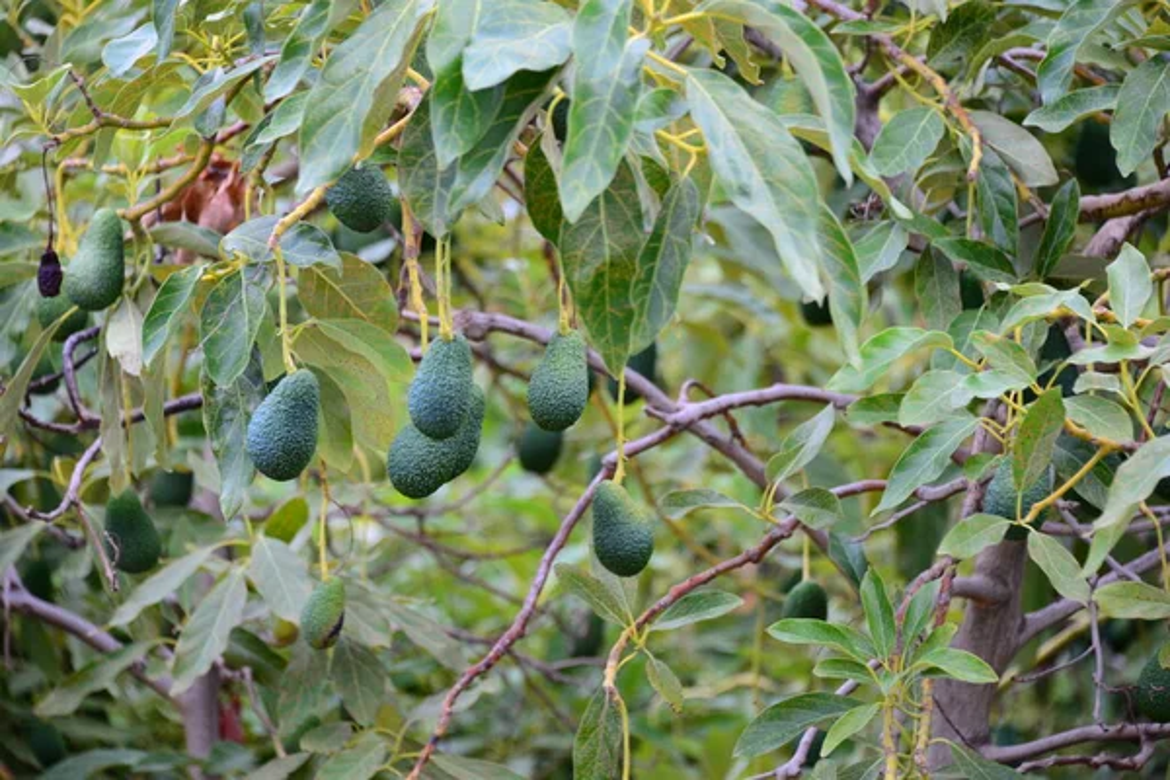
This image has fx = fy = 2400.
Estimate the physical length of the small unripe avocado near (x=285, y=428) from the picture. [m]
Approximately 0.08 metres.
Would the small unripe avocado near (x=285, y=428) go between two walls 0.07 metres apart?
yep
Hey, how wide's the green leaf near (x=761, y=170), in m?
My estimate is 0.05 metres.
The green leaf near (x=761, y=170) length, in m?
0.16 metres or so.
